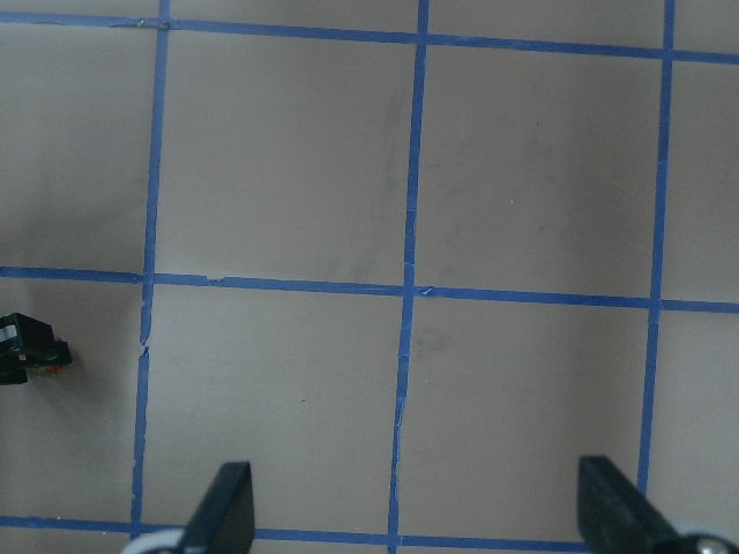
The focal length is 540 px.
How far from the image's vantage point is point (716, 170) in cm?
51.0

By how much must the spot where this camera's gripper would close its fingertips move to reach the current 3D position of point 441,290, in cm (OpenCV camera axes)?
(5.5, -4.7, 34.7)

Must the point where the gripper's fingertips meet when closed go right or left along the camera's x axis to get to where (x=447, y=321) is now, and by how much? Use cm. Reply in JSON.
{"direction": "right", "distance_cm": 6.0}

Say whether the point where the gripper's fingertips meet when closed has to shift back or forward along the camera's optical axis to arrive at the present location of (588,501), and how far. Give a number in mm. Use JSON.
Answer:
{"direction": "back", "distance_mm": 22}

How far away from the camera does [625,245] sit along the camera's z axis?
20.08 inches

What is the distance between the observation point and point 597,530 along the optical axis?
13.3cm

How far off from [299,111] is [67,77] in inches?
8.59

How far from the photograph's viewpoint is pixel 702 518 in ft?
1.688

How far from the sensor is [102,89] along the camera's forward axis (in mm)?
499

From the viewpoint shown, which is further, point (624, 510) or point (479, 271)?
point (479, 271)

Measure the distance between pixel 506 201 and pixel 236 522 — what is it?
43.2 cm

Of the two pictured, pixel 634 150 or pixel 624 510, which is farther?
pixel 634 150

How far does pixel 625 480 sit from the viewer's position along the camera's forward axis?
5.09 inches

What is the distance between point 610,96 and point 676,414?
31.1 cm

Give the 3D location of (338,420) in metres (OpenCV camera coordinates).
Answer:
(-0.030, 0.134, 0.507)

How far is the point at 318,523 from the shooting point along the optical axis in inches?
19.99

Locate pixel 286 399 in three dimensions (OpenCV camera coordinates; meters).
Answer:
(-0.079, 0.114, 0.506)

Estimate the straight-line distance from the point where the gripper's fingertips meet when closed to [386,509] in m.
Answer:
0.384

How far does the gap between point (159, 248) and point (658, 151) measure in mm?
481

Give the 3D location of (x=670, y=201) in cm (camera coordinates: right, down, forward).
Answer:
(28.5, -7.4, 51.0)

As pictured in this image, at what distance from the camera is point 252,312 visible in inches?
19.84

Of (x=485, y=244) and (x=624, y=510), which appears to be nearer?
(x=624, y=510)

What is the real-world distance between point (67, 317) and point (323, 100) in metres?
0.314

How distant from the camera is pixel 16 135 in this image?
497 mm

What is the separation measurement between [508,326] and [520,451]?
0.396ft
